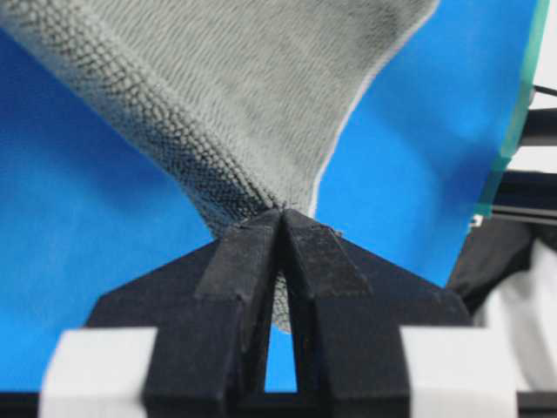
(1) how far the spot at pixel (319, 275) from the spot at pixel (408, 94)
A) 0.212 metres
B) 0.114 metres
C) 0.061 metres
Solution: A
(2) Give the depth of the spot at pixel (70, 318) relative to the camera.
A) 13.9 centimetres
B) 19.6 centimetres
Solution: B
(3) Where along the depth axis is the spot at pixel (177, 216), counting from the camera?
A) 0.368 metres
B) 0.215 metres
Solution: B
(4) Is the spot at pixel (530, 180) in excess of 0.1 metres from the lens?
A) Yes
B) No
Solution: A
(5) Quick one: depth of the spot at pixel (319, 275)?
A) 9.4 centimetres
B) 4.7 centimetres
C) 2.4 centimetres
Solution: A
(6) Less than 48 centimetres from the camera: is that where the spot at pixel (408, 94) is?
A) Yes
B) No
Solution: A
